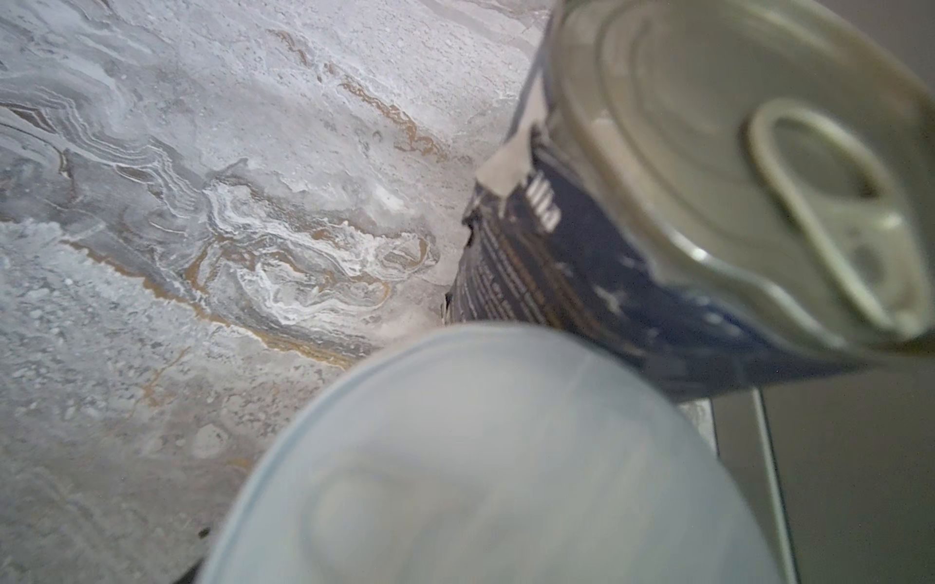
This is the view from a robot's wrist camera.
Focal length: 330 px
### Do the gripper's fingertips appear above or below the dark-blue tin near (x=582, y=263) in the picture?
Below.

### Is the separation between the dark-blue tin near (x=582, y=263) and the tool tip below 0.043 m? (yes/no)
No.

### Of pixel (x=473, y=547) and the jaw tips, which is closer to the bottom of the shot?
Pixel (x=473, y=547).

